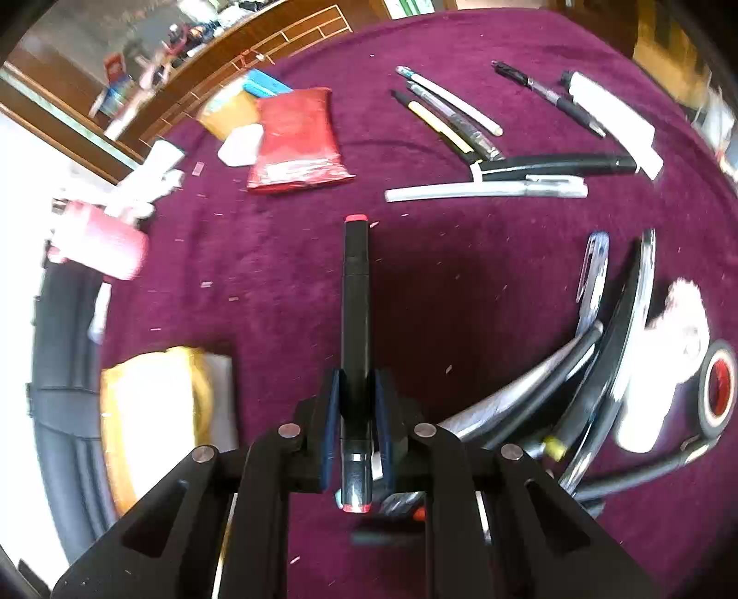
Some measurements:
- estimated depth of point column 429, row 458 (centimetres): 6.7
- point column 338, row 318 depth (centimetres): 18.3
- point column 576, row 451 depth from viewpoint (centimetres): 9.6
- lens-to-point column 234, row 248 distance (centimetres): 24.4
